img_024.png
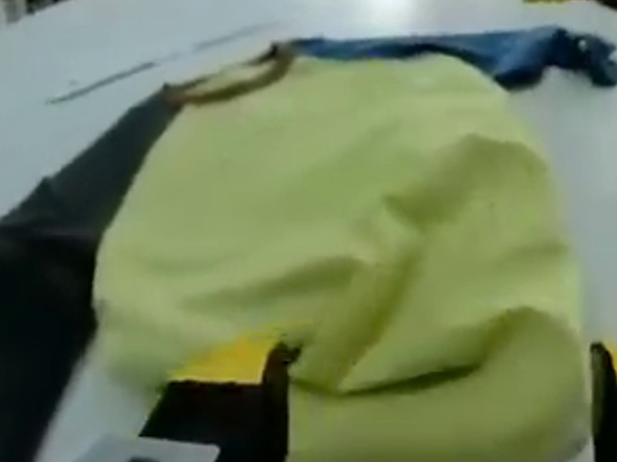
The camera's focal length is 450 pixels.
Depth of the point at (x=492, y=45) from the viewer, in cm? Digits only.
39.0
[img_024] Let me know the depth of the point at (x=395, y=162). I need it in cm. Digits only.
25.9
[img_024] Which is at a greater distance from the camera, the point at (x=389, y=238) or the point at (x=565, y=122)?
point at (x=565, y=122)
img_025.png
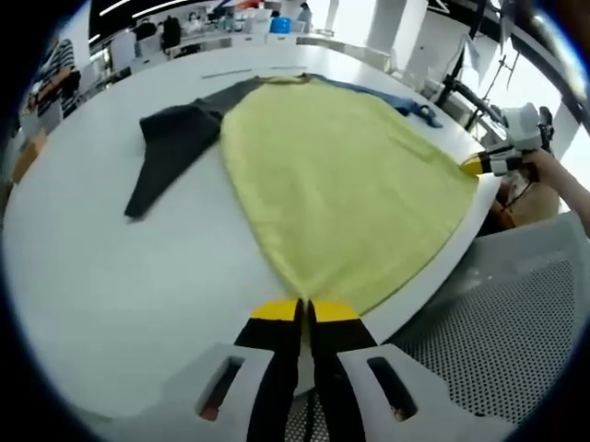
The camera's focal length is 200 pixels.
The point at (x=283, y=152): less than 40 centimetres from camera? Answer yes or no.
yes
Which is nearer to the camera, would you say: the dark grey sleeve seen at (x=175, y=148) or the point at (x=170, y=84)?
dark grey sleeve seen at (x=175, y=148)
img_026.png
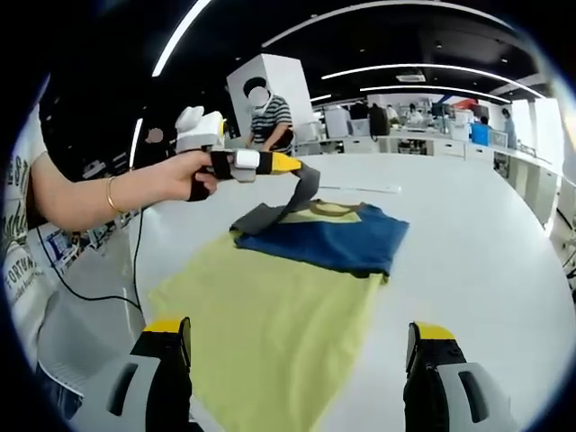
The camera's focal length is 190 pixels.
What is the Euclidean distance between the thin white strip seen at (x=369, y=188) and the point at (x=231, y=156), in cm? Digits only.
40.1
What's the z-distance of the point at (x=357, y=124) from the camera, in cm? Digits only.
206.9
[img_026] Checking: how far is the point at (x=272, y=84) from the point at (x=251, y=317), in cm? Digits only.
320.5
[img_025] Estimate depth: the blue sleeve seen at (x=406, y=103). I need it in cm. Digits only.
38.5
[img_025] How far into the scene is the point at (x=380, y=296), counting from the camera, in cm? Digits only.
12.9
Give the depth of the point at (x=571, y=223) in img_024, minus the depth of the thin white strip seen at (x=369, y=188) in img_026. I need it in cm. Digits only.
-28.6
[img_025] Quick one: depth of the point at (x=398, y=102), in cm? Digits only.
37.3
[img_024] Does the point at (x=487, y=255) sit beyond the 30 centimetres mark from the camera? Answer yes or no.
no
